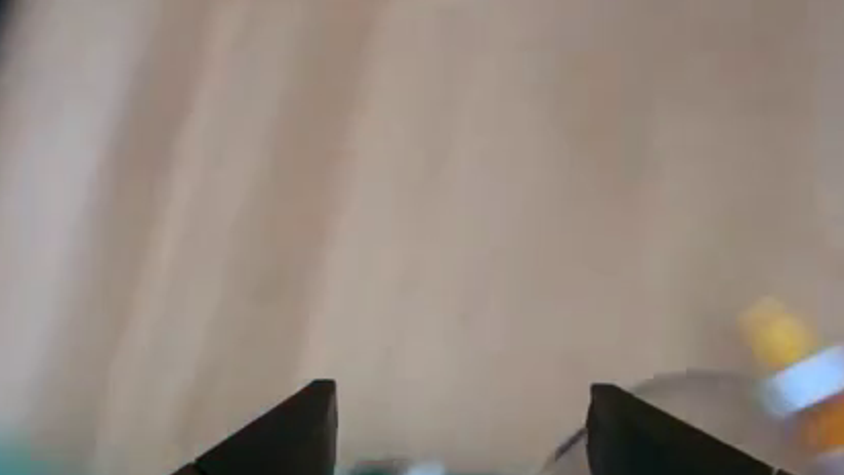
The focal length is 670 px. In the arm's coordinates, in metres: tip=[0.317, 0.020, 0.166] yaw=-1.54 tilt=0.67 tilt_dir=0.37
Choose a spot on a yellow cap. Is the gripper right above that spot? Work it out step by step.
Yellow cap: pixel (781, 338)
Where the gripper would land: (530, 455)
Error right in the image ≈ 0.097 m
Error up in the image ≈ 0.043 m
Image right, in the arm's axes = (cos(yaw), sin(yaw)) = (cos(-1.54), sin(-1.54)) = (0.031, -1.000)
Image up, in the arm's axes = (-sin(yaw), cos(yaw)) = (1.000, 0.031)
Move = error right · image right + error up · image up = 0.097 · (0.031, -1.000) + 0.043 · (1.000, 0.031) = (0.046, -0.096) m
Target = tip + move = (0.317, 0.020) + (0.046, -0.096) = (0.363, -0.076) m
Distance to move = √(0.046² + (-0.096)²) = 0.106 m
Lined up (within 0.02 m)? 0.106 ≥ 0.02, so no
